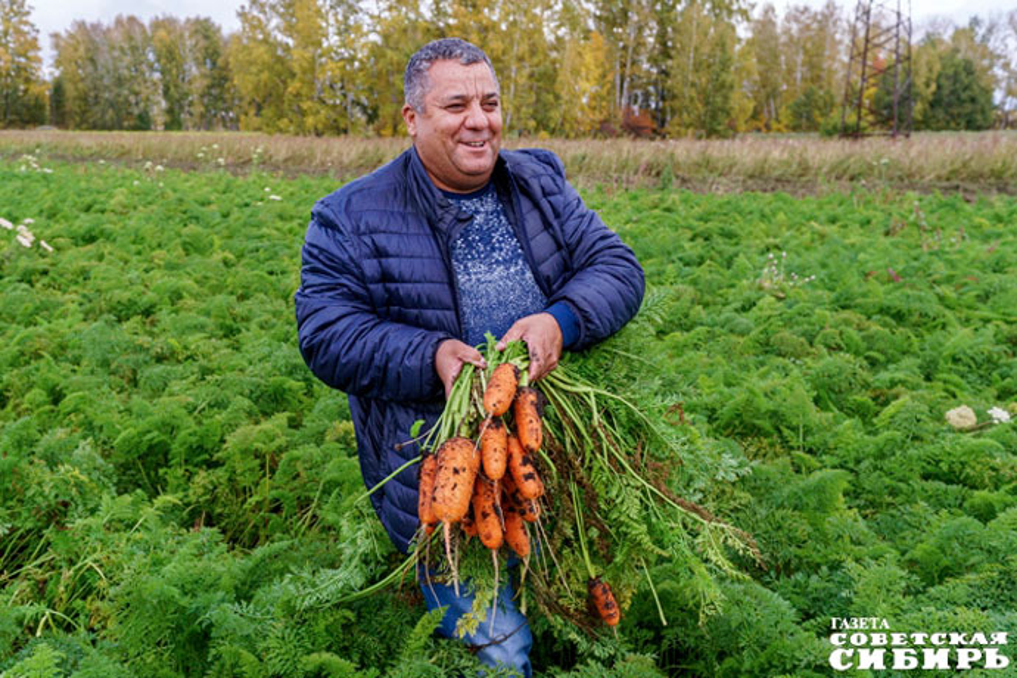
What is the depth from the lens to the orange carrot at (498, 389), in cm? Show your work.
Opposite edges: (510, 362), (491, 417)
True span parallel to the image plane ≈ 16.6 cm
Apparent span = √((510 - 491)² + (417 - 362)²) = 58 px
Focal length ≈ 730 px
Distance from the camera = focal length · true span / apparent span = 730 · 16.6 / 58 = 208.9 cm
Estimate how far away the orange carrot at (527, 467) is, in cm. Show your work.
Opposite edges: (508, 435), (536, 499)
True span parallel to the image plane ≈ 20.6 cm
Apparent span = √((536 - 508)² + (499 - 435)²) = 70 px
Distance from the camera = focal length · true span / apparent span = 730 · 20.6 / 70 = 214.8 cm
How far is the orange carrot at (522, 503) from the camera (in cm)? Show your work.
Opposite edges: (501, 481), (539, 517)
True span parallel to the image plane ≈ 16.2 cm
Apparent span = √((539 - 501)² + (517 - 481)²) = 52 px
Distance from the camera = focal length · true span / apparent span = 730 · 16.2 / 52 = 227.4 cm
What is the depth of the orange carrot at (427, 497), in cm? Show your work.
Opposite edges: (426, 454), (428, 533)
True span parallel to the image plane ≈ 23.4 cm
Apparent span = √((428 - 426)² + (533 - 454)²) = 79 px
Distance from the camera = focal length · true span / apparent span = 730 · 23.4 / 79 = 216.2 cm
